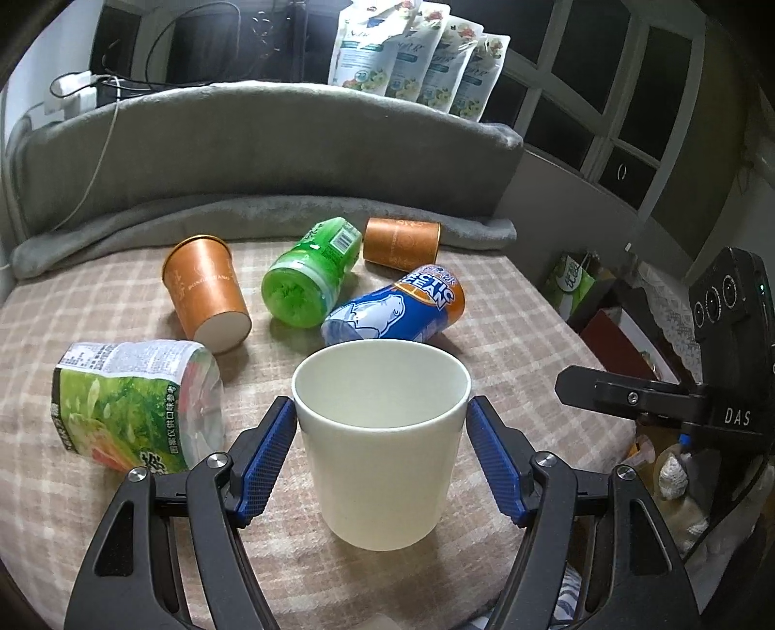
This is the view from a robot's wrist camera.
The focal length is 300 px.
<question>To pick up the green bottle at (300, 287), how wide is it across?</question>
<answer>About 5.5 centimetres, judging by the image.</answer>
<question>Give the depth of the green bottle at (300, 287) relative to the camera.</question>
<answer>About 22.9 centimetres from the camera.</answer>
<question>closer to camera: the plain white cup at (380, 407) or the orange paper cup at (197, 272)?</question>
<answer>Closer: the plain white cup</answer>
